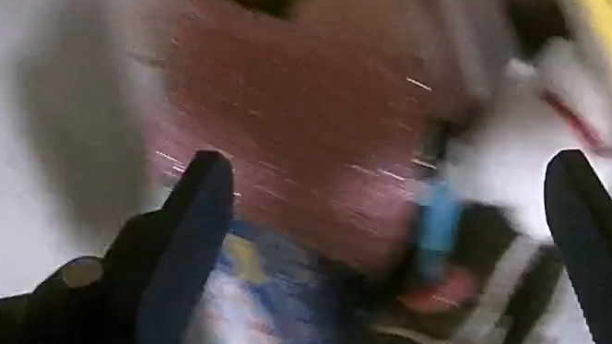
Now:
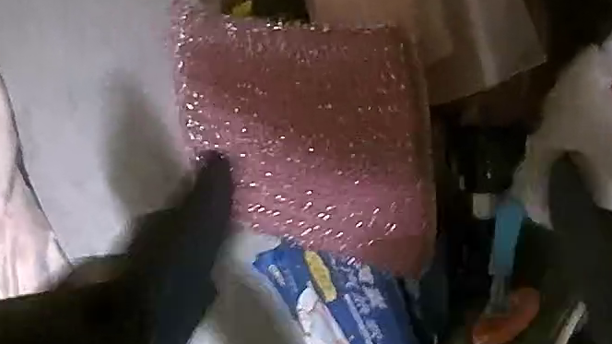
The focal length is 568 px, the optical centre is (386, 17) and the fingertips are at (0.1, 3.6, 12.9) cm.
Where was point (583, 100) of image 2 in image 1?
[517, 106]
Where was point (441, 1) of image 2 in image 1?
[422, 21]
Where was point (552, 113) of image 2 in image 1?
[490, 117]
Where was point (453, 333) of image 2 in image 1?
[380, 306]
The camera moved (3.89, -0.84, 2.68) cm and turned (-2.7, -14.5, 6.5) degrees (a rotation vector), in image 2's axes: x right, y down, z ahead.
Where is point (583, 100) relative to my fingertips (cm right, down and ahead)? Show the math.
Match in image 1: (517, 106)
Lens distortion: small
Corrected for the turn = (517, 106) rotated by (2.7, 14.5, -6.5) degrees = (689, 61)
Parallax in x = 689 - 583 = 106 px
Pixels from centre = 689 - 386 = 303 px
Depth = (focal length * move right - pixels from centre * move ahead) / parallax = (568 * 3.89 - 303 * 2.68) / 106 = (2209.52 - 812.04) / 106 = 1397.48 / 106 = 13.2 cm
Right of the camera: about 4.8 cm
Down from the camera: about 2.0 cm
Offset = (right, down, depth) - fingertips = (4.8, 2.0, 13.2) - (0.1, 3.6, 12.9) = (4.7, -1.6, 0.3) cm
Is that point where the fingertips would close? maybe
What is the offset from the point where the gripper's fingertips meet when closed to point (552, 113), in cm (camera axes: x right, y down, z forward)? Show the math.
Match in image 1: (490, 117)
Lens distortion: small
Corrected for the turn = (490, 117) rotated by (2.7, 14.5, -6.5) degrees = (658, 75)
Parallax in x = 658 - 552 = 106 px
Pixels from centre = 658 - 386 = 272 px
Depth = (focal length * move right - pixels from centre * move ahead) / parallax = (568 * 3.89 - 272 * 2.68) / 106 = (2209.52 - 728.96) / 106 = 1480.56 / 106 = 14.0 cm
Right of the camera: about 4.3 cm
Down from the camera: about 2.5 cm
Offset = (right, down, depth) - fingertips = (4.3, 2.5, 14.0) - (0.1, 3.6, 12.9) = (4.2, -1.1, 1.1) cm
Is that point where the fingertips would close? maybe
